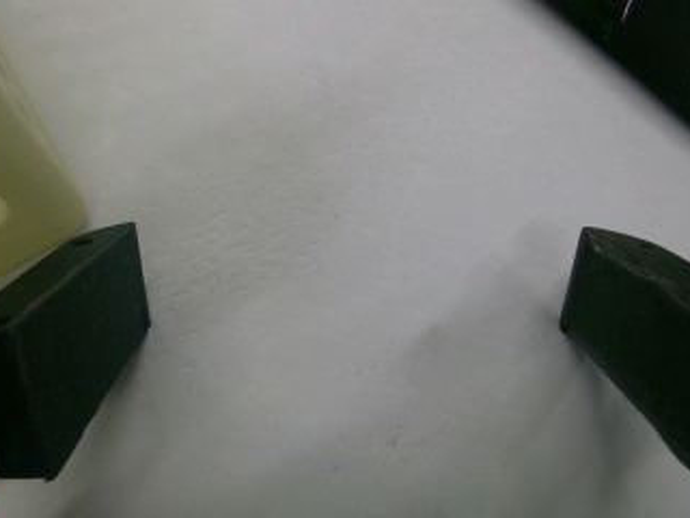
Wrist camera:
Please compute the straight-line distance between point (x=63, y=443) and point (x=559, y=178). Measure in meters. I get 0.117 m.
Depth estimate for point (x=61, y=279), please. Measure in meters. 0.067 m from the camera.
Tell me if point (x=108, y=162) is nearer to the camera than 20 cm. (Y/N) Y
